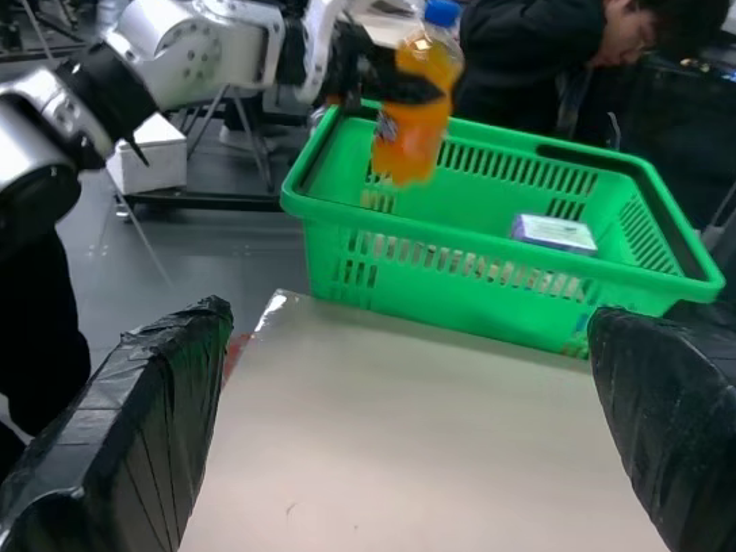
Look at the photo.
**Question:** Is it more than 71 cm from the camera to the green basket located at <495, 242>? Yes or no?
**Answer:** no

**Question:** How far away from the viewer does the point at <610, 365> sit? No need to be exact.
**Answer:** approximately 9 cm

**Question:** distance camera the point at <639, 434>
No need to be exact.
**Answer:** approximately 8 cm

**Question:** how far away is the point at <694, 526> from the green basket located at <495, 242>
No need to be exact.
**Answer:** approximately 43 cm

